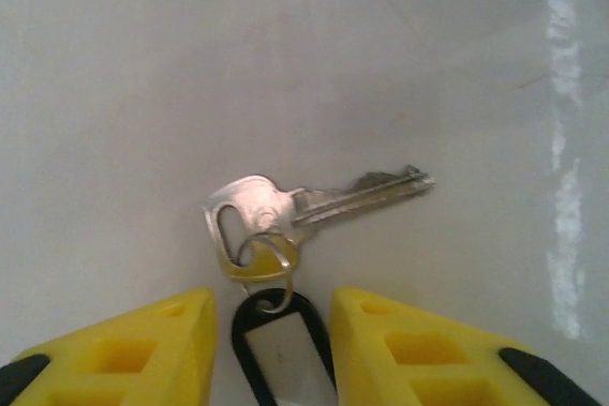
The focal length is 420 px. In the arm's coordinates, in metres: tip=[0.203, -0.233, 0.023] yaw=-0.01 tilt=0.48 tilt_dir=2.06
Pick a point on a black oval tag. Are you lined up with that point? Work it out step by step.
Black oval tag: pixel (282, 362)
Spot straight below the gripper: (280, 297)
Offset right in the image ≈ 0.000 m
Offset up in the image ≈ -0.017 m
Image right, in the arm's axes = (cos(yaw), sin(yaw)) = (cos(-0.01), sin(-0.01)) = (1.000, -0.010)
Image up, in the arm's axes = (-sin(yaw), cos(yaw)) = (0.010, 1.000)
Move = offset right * image right + offset up * image up = 0.000 * (1.000, -0.010) + (-0.017) * (0.010, 1.000) = (0.000, -0.017) m
Target = tip + move = (0.203, -0.233) + (0.000, -0.017) = (0.203, -0.250) m
Length of the move = sqrt(0.000^2 + (-0.017)^2) = 0.017 m
Lined up (within 0.02 m)? 0.017 < 0.02, so yes
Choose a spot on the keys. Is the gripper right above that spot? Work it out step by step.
Keys: pixel (266, 207)
Spot straight below the gripper: (280, 297)
Offset right in the image ≈ -0.003 m
Offset up in the image ≈ 0.021 m
Image right, in the arm's axes = (cos(yaw), sin(yaw)) = (cos(-0.01), sin(-0.01)) = (1.000, -0.010)
Image up, in the arm's axes = (-sin(yaw), cos(yaw)) = (0.010, 1.000)
Move = offset right * image right + offset up * image up = -0.003 * (1.000, -0.010) + 0.021 * (0.010, 1.000) = (-0.003, 0.021) m
Target = tip + move = (0.203, -0.233) + (-0.003, 0.021) = (0.200, -0.212) m
Length of the move = sqrt((-0.003)^2 + 0.021^2) = 0.021 m
Lined up (within 0.02 m)? 0.021 >= 0.02, so no
